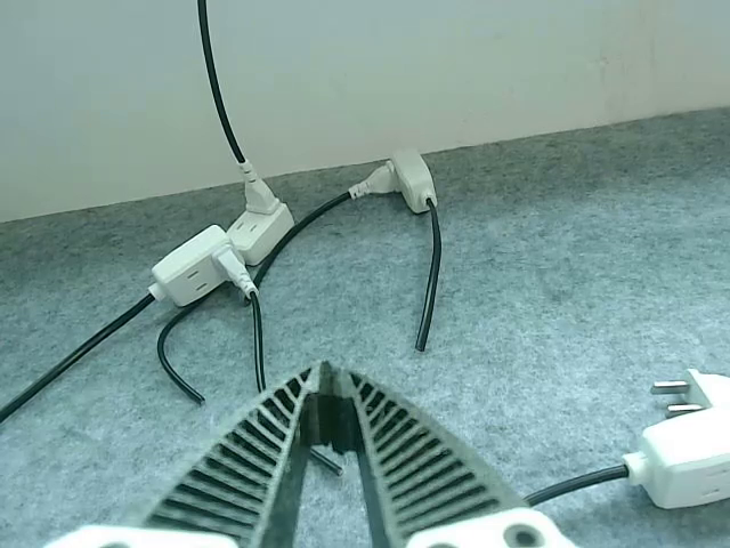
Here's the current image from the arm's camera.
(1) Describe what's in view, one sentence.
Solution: Several white plugs and outlet blocks with black cables lie on a mottled grey surface by a pale wall, with a ribbed two-finger gripper at the bottom.
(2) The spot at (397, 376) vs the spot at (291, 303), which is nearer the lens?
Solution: The spot at (397, 376)
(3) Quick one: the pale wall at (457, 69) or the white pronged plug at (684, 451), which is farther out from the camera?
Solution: The pale wall
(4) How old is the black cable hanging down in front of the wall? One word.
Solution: Unknown
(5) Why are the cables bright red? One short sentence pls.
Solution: The cables are black, not red.
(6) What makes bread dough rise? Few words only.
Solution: Gas produced by yeast
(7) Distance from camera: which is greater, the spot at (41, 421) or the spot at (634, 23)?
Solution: The spot at (634, 23)
